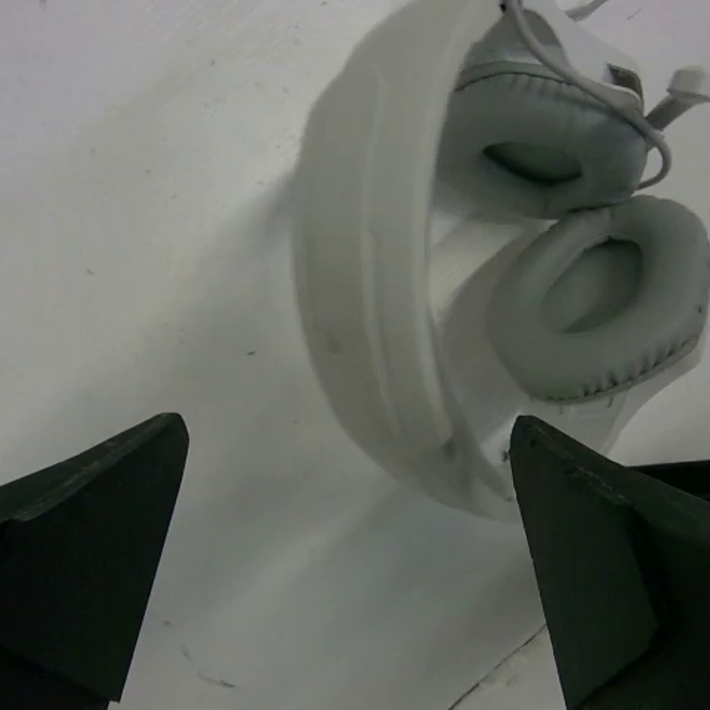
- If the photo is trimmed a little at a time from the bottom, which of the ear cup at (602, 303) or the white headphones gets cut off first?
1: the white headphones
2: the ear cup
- 2
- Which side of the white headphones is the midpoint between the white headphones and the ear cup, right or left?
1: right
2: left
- 1
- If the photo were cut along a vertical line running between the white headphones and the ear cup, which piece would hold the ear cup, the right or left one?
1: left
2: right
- 2
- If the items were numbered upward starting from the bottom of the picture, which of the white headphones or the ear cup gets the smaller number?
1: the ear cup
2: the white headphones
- 1
